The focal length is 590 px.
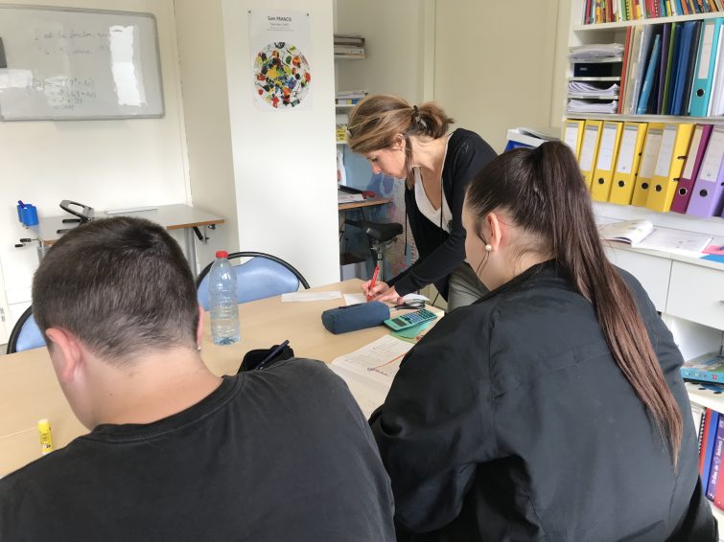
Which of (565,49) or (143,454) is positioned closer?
(143,454)

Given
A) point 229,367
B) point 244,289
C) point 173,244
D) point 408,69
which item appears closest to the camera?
point 173,244

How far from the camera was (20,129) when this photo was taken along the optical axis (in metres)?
3.30

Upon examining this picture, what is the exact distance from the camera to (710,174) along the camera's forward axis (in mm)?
2322

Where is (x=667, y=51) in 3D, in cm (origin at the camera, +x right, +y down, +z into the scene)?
(123, -89, 238)

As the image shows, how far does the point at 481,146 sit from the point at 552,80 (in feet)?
4.44

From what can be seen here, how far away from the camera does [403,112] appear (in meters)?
2.17

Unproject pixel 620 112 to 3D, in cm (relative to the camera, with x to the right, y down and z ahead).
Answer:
(114, -70, 261)

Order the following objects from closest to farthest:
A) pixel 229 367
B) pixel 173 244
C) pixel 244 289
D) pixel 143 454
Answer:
1. pixel 143 454
2. pixel 173 244
3. pixel 229 367
4. pixel 244 289

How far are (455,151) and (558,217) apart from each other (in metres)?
1.14

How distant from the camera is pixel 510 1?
137 inches

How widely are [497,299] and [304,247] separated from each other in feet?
8.69

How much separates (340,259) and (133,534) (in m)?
3.91

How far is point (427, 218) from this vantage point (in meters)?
2.41

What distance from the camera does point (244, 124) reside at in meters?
3.15

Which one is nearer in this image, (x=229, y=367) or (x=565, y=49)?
(x=229, y=367)

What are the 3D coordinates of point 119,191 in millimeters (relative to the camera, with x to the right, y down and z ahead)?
(-1519, -501, 3697)

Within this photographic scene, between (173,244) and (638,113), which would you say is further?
(638,113)

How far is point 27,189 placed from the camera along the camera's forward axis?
3.39 metres

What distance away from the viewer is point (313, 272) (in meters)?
3.70

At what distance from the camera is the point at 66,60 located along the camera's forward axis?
3297 mm

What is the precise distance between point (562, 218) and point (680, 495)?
52 cm

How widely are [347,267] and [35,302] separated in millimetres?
3789
